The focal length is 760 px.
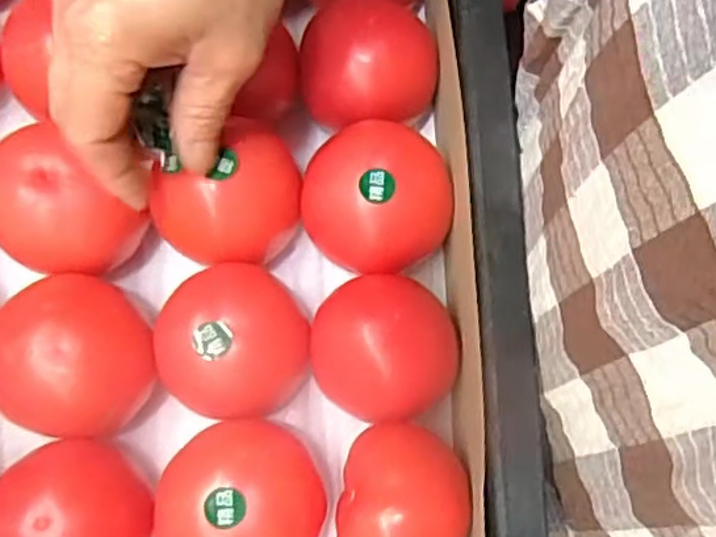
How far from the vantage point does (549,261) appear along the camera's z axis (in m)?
0.289

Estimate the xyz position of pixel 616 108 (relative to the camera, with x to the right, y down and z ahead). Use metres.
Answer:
(0.077, -0.047, 0.224)

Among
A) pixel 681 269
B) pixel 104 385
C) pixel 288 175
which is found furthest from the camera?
pixel 288 175

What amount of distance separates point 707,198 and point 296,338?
0.198 meters

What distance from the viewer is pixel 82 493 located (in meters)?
0.315

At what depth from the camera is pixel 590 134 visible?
0.792 ft

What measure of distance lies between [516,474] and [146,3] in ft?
0.740

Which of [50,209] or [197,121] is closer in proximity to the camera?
[197,121]

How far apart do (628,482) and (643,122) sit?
0.129m

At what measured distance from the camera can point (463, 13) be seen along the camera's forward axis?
0.356 metres

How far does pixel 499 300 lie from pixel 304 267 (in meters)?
0.114

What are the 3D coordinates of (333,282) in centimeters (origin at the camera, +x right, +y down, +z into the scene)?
(-1.2, 0.7, 38.6)

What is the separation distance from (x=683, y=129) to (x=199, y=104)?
0.187 meters

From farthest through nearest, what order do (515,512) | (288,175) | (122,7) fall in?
(288,175)
(515,512)
(122,7)

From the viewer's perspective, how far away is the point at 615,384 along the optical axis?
26.1cm

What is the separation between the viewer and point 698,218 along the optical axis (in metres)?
0.203

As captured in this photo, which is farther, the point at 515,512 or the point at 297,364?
the point at 297,364

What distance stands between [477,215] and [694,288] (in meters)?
0.132

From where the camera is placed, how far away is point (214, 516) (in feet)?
0.994

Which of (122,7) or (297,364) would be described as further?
(297,364)

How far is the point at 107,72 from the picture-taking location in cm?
27.7

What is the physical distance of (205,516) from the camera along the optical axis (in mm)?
303

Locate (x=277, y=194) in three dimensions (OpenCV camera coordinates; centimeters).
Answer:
(-3.8, -3.5, 36.5)
